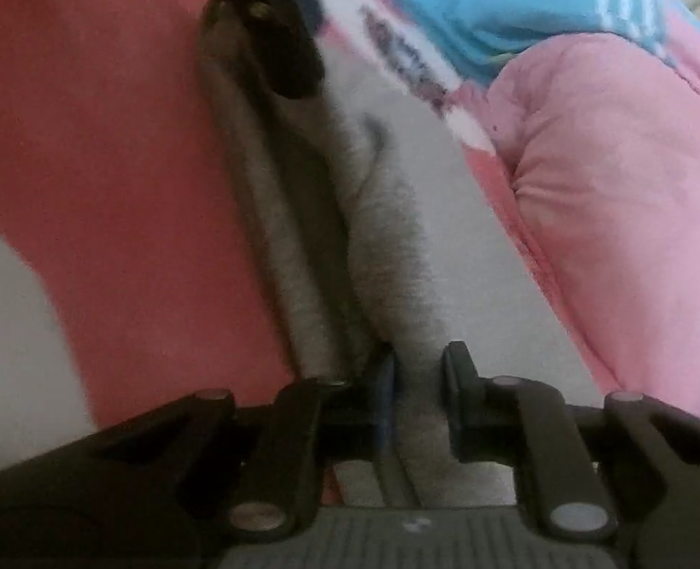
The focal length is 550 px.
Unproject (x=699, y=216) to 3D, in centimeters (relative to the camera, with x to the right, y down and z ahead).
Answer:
(28.7, -5.2, 38.3)

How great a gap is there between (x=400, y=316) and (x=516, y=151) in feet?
1.321

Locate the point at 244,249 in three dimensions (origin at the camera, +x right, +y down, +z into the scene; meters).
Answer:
(-0.039, -0.013, 0.199)

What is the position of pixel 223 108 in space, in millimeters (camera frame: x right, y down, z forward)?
(-52, -69, 208)

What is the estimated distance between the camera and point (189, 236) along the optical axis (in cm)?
18.2

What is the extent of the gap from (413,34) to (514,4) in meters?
0.120

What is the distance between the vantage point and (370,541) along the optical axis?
56mm

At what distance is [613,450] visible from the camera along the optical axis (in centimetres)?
7.7

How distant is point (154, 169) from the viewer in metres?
0.184

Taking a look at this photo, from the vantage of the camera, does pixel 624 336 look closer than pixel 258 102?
No

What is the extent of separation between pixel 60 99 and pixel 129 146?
1.23 inches

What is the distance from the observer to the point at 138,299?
15.5cm

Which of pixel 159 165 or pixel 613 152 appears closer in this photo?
pixel 159 165

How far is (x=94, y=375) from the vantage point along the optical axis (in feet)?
0.436

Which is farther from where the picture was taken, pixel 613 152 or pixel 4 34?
pixel 613 152

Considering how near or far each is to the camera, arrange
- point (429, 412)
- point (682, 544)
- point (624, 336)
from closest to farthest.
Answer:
point (682, 544)
point (429, 412)
point (624, 336)

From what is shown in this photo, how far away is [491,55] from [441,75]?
0.060 meters

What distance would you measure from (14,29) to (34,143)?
0.179ft

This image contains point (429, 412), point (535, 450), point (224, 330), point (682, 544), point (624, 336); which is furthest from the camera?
point (624, 336)

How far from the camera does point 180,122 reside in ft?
0.675

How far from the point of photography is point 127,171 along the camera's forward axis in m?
0.174

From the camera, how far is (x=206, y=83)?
221mm

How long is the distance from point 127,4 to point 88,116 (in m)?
0.082
